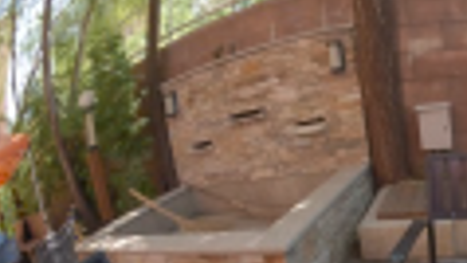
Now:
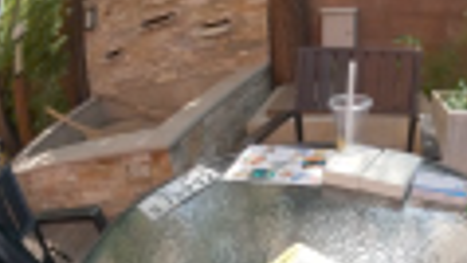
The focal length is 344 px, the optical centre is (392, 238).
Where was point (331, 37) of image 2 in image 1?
[429, 135]
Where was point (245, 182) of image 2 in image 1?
out of view
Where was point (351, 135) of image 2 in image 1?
out of view
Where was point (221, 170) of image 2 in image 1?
out of view
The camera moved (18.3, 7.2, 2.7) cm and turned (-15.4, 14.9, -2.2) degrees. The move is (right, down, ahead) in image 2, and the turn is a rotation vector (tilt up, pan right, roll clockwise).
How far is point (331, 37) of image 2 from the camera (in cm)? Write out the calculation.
Same point in image 1: (429, 135)
Lens distortion: too large to triangulate
Depth ~ 282.6 cm
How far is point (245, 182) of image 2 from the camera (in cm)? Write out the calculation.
Same point in image 1: out of view, so can't triangulate
Depth ~ 61.0 cm
